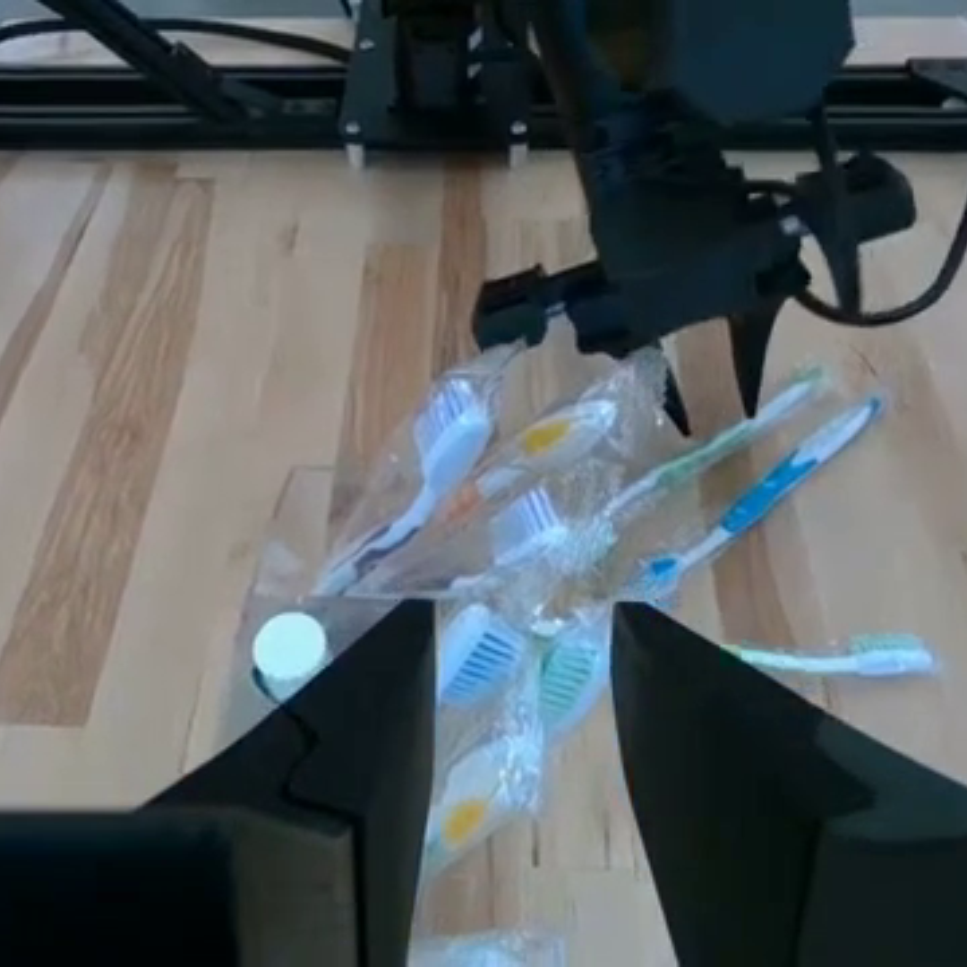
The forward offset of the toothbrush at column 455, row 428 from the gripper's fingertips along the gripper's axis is 11 centimeters.
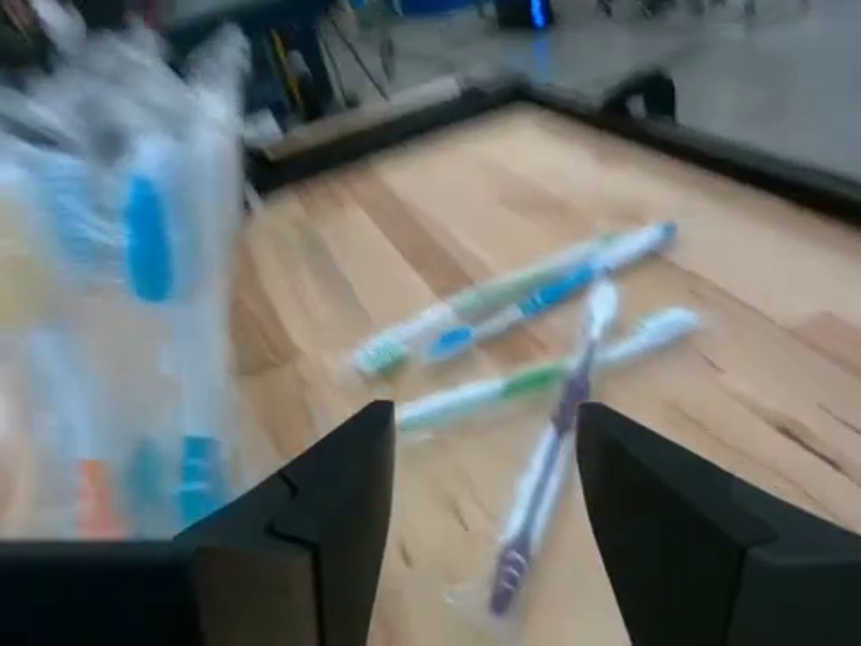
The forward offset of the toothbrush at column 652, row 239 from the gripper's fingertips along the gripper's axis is 26 centimeters.
